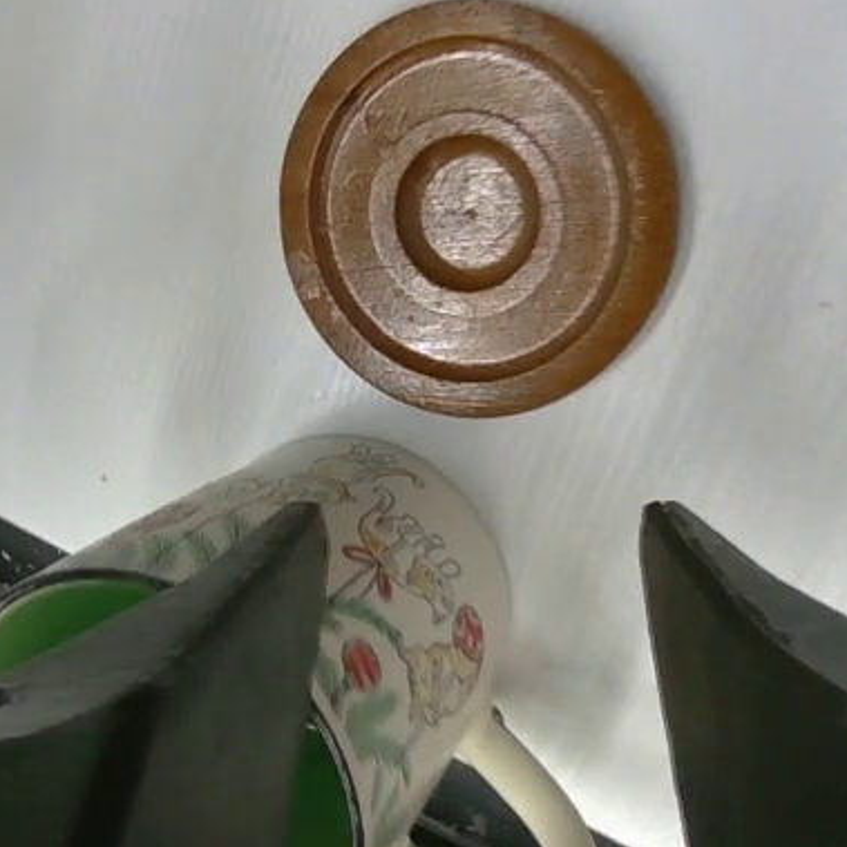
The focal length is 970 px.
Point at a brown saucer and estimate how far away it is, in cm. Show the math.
Location: (479, 204)
Edges: (282, 206), (676, 206)
Apparent span = 676 - 282 = 394 px
True span ≈ 10.7 cm
Depth = focal length · true span / apparent span = 970 · 10.7 / 394 = 26.3 cm
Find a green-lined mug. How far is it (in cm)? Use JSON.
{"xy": [414, 635], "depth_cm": 22.1}
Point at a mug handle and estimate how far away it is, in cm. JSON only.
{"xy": [492, 752], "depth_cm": 25.6}
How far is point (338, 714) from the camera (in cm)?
18.6
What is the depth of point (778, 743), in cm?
8.1
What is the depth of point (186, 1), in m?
0.274
